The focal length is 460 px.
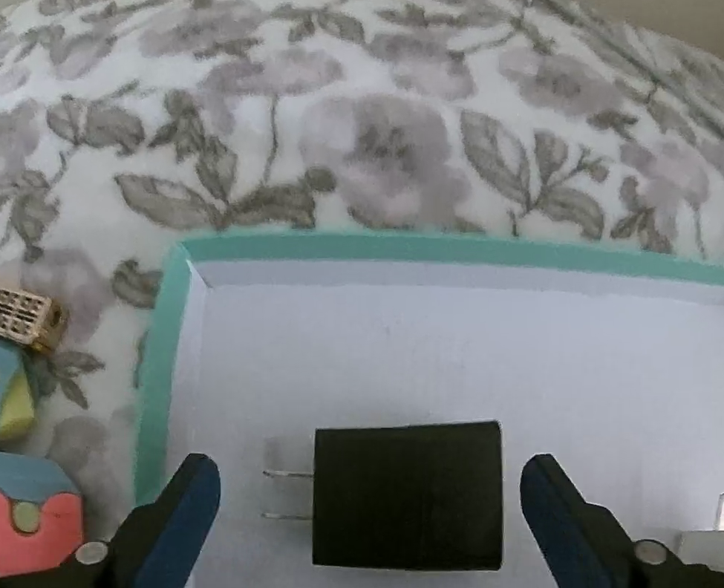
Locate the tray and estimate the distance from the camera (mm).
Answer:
(517, 254), 147 mm

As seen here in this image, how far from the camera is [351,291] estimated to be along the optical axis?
0.525 feet

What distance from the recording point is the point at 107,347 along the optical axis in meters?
0.151

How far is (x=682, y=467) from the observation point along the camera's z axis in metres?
0.140

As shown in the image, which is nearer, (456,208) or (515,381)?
(515,381)

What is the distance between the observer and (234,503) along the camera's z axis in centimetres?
13.0

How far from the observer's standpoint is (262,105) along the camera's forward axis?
0.193m

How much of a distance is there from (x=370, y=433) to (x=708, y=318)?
169mm

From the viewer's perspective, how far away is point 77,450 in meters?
0.135

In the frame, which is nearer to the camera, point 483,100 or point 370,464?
point 370,464

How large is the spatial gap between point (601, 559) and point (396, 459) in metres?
0.060

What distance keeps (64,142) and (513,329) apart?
228mm

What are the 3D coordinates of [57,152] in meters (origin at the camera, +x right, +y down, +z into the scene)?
(-0.153, -0.075, 0.186)

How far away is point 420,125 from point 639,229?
0.368 ft

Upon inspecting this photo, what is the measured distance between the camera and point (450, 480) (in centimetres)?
11.0

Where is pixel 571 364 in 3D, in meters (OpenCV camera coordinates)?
(0.077, 0.025, 0.155)

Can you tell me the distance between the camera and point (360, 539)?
10.5 centimetres

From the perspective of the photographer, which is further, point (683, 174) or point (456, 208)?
point (683, 174)
